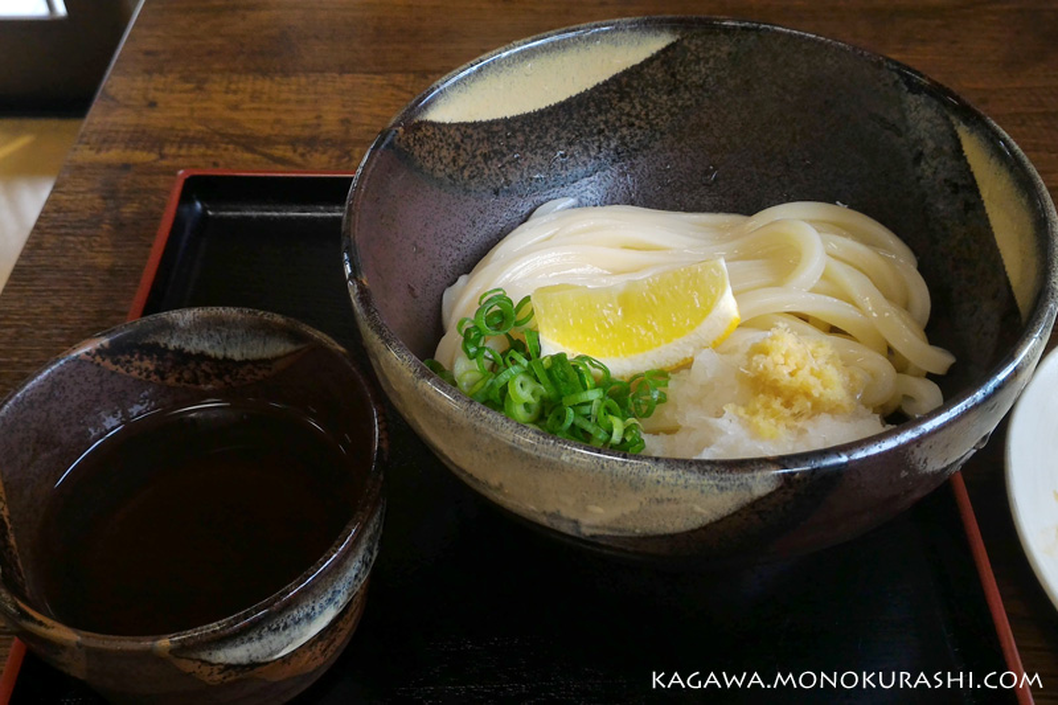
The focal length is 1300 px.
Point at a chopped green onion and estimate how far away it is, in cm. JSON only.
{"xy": [548, 378], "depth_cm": 30.9}
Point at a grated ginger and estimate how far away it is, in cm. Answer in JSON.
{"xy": [795, 382], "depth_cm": 30.4}
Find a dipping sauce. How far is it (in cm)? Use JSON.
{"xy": [192, 516], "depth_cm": 31.7}
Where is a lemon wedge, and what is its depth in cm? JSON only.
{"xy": [640, 318], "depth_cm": 32.5}
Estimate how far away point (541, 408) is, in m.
0.309
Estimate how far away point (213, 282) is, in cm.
39.9
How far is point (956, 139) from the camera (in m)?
0.341
